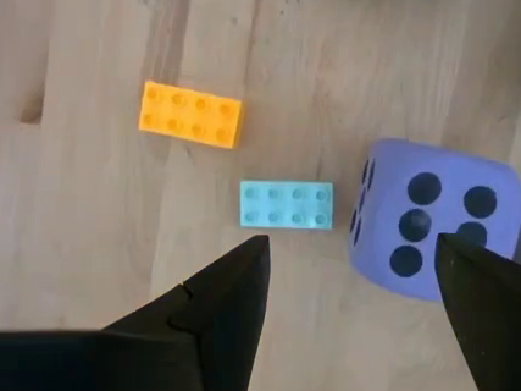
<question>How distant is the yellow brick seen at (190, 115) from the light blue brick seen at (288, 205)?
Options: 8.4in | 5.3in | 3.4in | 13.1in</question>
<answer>3.4in</answer>
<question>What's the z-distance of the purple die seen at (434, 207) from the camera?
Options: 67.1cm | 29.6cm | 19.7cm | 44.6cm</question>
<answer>19.7cm</answer>
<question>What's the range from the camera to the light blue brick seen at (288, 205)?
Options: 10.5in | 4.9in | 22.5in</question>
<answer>10.5in</answer>
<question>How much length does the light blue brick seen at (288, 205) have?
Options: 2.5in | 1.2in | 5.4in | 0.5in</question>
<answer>2.5in</answer>
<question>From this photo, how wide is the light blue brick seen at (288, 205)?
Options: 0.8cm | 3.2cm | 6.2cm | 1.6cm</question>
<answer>3.2cm</answer>
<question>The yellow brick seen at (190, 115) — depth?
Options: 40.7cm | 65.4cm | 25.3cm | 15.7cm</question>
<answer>25.3cm</answer>
